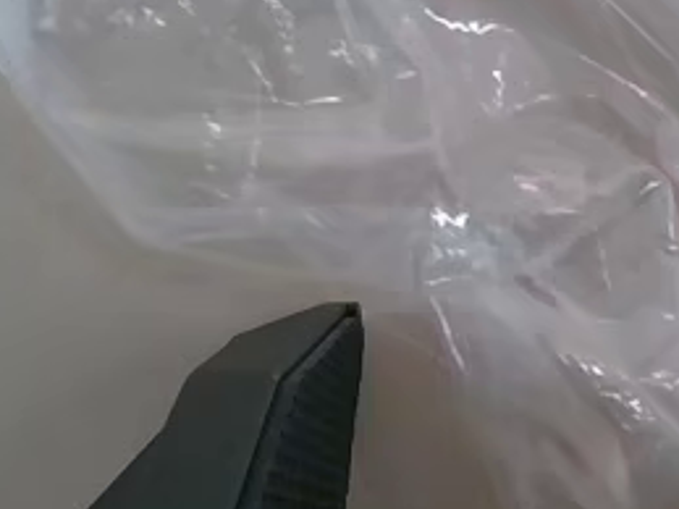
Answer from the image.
Find the distance between the spot at pixel 599,494 and the camera.
1: 8.3 inches 2: 1.9 inches 3: 4.0 inches
3
please estimate depth for the bag at 567,93
1: 7.2 inches 2: 4.9 inches 3: 10.7 inches
2
Give me the depth of the spot at pixel 562,313.
1: 2.5 inches 2: 4.2 inches 3: 7.3 inches 4: 12.6 inches
2
Let me know the depth of the spot at pixel 664,279.
1: 12.4 inches 2: 8.8 inches 3: 6.3 inches 4: 4.5 inches
4
Identify whichever of the spot at pixel 389,321 and the spot at pixel 190,423 lies farther from the camera.
1: the spot at pixel 389,321 2: the spot at pixel 190,423
1
